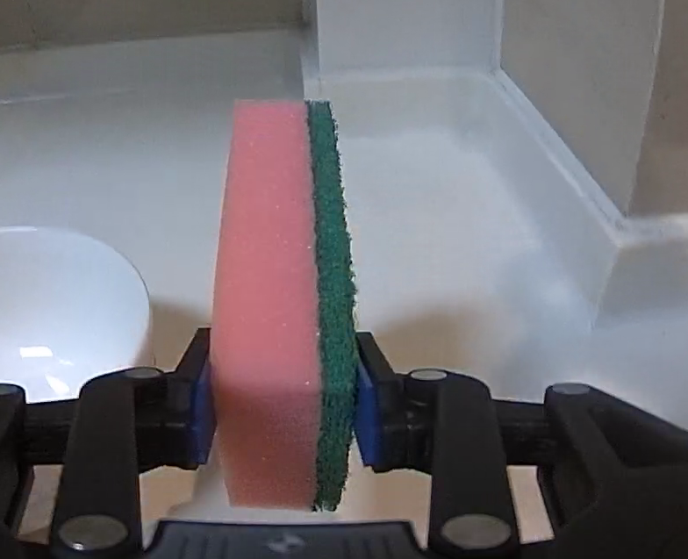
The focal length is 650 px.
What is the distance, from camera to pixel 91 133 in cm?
53.0

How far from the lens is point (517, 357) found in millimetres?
323

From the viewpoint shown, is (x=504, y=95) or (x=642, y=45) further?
(x=504, y=95)

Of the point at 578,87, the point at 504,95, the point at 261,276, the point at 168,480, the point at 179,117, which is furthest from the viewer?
the point at 179,117

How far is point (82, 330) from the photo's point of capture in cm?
29.3

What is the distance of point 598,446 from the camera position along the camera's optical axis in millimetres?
77

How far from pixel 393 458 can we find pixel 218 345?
3.7cm

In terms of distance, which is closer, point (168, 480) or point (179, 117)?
point (168, 480)

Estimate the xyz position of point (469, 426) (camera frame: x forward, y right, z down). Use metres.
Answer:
(0.085, 0.017, 0.020)

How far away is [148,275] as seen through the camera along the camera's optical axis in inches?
14.87

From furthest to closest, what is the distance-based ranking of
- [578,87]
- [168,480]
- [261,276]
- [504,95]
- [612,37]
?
[504,95], [578,87], [612,37], [168,480], [261,276]

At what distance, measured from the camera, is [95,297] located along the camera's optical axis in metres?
0.28

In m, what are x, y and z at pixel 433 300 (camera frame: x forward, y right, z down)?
(0.362, 0.049, 0.012)

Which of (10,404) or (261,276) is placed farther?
(261,276)

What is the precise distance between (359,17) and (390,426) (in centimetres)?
42.2

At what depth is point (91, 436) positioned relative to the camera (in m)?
0.08

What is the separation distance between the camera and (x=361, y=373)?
114 mm

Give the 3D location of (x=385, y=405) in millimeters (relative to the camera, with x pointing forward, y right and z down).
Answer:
(102, 7, 20)

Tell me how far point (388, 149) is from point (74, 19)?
0.34 metres

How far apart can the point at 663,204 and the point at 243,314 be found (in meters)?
0.27

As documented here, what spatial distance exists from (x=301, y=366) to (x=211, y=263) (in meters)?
0.29

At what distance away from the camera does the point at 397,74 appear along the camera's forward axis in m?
0.49

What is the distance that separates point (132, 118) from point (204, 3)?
0.13 m
